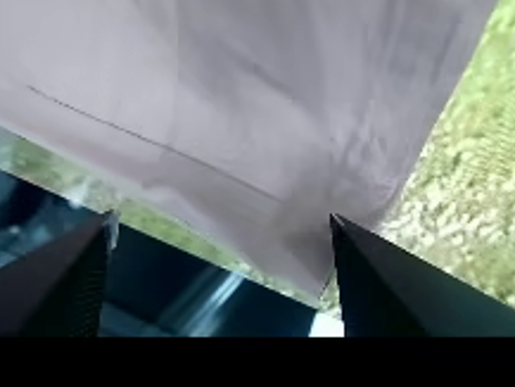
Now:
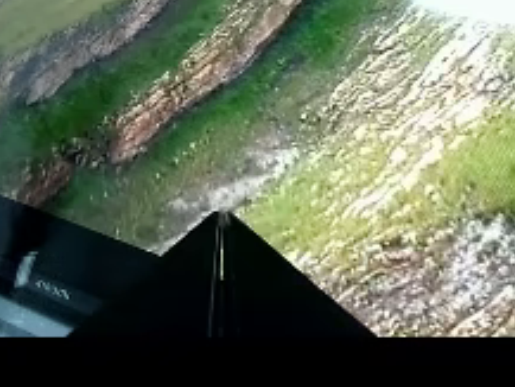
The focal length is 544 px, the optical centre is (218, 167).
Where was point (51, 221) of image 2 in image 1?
[36, 194]
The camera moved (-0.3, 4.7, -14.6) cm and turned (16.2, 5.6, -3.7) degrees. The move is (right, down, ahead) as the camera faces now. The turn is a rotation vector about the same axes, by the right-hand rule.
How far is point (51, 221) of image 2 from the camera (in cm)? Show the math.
Same point in image 1: (36, 194)
Lens distortion: small
With the camera's turn undone = (36, 194) rotated by (-16.2, -5.6, 3.7) degrees = (-44, 344)
Shift in y = 344 - 221 = 123 px
Pixels from centre = 344 - 167 = 177 px
Depth = (focal length * move down - pixels from centre * move ahead) / shift = (544 * 4.7 - 177 * (-14.6)) / 123 = (2556.8 - (-2584.2)) / 123 = 5141 / 123 = 41.8 cm
